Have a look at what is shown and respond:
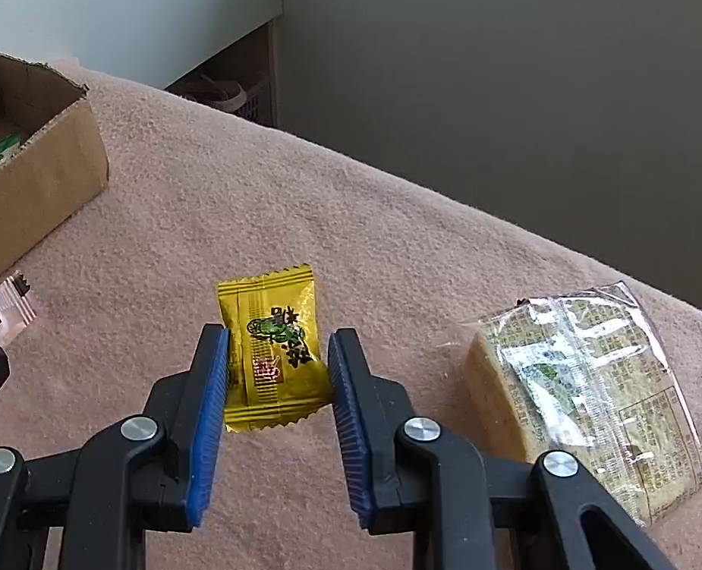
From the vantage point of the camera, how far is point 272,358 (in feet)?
0.384

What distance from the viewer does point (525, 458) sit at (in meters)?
0.154

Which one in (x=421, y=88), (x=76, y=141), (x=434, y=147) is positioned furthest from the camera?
(x=434, y=147)

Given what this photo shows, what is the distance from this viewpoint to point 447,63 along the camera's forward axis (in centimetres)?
63.0

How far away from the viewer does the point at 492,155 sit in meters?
0.713

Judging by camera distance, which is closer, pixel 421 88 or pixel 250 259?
pixel 250 259

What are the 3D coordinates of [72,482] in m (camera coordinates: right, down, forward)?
(-0.044, 0.035, 0.062)

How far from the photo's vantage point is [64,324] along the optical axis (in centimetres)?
19.4

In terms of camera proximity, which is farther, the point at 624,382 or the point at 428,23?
the point at 428,23

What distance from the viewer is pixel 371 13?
61.9cm

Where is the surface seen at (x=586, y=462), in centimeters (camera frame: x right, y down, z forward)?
(8.7, 6.6, 14.6)

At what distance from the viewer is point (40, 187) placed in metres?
0.198

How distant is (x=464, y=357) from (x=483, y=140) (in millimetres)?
580

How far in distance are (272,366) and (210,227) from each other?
0.141 m

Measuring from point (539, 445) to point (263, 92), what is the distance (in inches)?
31.51

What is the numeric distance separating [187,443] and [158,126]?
266 millimetres

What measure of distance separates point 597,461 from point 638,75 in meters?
0.576

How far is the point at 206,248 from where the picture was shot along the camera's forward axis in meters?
0.229

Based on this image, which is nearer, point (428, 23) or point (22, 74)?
point (22, 74)

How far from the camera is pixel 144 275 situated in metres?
0.214

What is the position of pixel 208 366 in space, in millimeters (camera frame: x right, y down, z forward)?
(-31, 19, 100)

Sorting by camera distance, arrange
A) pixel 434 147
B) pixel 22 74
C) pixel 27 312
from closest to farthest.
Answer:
pixel 27 312, pixel 22 74, pixel 434 147

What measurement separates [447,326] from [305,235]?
0.281ft
